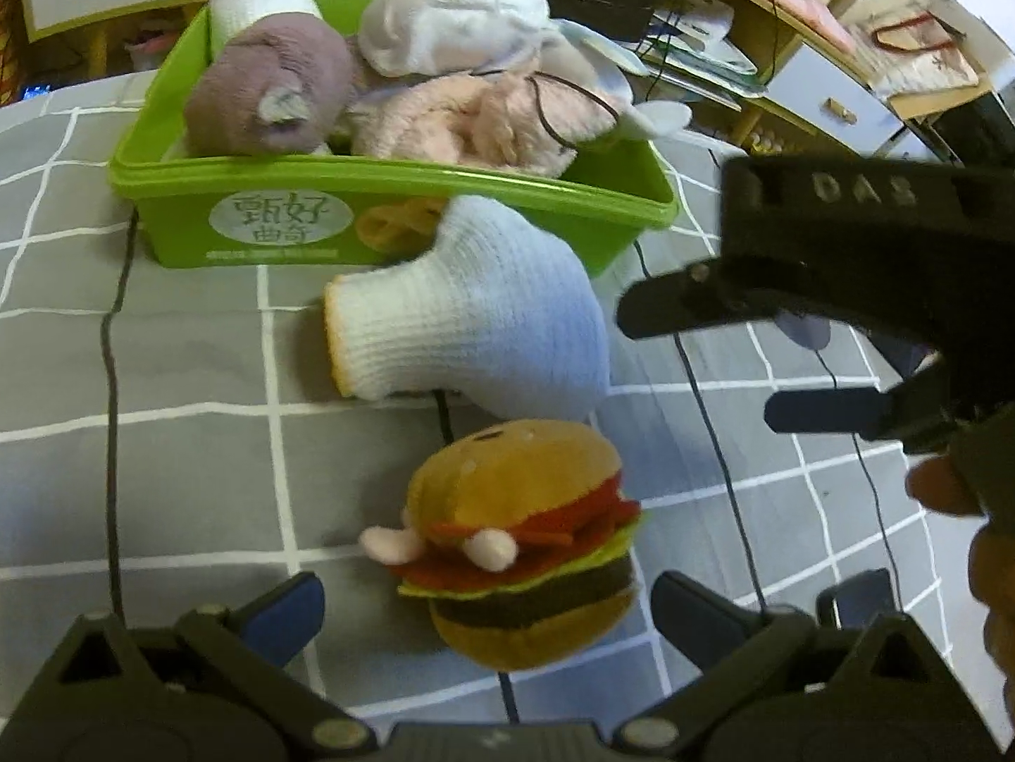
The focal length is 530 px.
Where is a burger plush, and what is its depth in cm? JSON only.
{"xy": [520, 525], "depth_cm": 13.2}
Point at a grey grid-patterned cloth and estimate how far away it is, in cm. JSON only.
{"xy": [250, 477], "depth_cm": 18.1}
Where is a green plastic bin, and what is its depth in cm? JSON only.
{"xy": [293, 207], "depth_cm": 18.4}
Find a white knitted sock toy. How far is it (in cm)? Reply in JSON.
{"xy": [496, 318], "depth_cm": 18.1}
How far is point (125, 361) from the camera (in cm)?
17.4
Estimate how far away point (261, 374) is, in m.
0.194
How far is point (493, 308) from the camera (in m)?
0.180
